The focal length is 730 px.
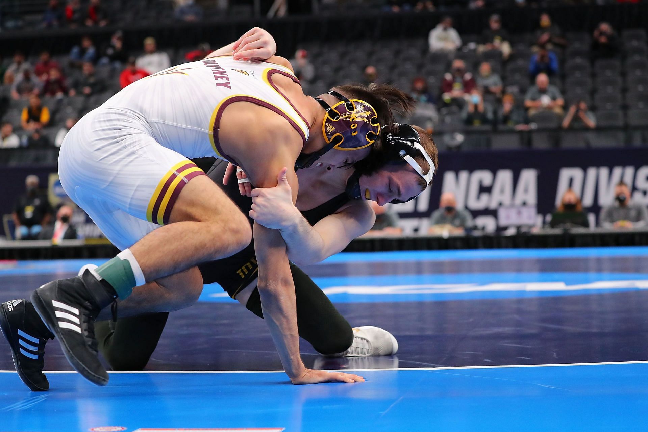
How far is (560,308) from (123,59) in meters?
12.2

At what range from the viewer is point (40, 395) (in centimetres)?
250

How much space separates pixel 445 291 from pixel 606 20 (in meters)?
9.92

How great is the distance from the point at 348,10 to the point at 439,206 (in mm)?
6370

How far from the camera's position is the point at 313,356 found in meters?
3.37

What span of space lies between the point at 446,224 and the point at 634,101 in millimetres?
4488

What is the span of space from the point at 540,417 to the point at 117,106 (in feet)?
5.50

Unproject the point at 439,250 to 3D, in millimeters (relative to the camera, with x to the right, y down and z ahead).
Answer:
(1515, 447, 9523)

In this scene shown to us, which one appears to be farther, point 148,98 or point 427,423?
point 148,98

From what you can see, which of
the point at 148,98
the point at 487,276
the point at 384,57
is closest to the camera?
the point at 148,98

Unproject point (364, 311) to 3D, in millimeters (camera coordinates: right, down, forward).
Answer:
(251, 594, 4515)

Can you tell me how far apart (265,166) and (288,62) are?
2.32ft

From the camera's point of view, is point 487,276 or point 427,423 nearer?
point 427,423

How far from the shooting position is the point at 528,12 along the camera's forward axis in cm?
1340

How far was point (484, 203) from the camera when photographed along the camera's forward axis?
10109mm

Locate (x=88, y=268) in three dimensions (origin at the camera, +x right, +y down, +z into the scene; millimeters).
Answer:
(-744, 165, 2293)

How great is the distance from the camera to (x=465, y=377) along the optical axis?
8.66 ft

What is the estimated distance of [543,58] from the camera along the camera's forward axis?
1219cm

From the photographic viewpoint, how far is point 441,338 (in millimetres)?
3492

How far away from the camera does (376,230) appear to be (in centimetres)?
978

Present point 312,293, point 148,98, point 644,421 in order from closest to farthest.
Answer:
point 644,421 < point 148,98 < point 312,293

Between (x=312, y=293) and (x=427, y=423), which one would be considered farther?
(x=312, y=293)

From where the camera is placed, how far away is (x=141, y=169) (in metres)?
2.33
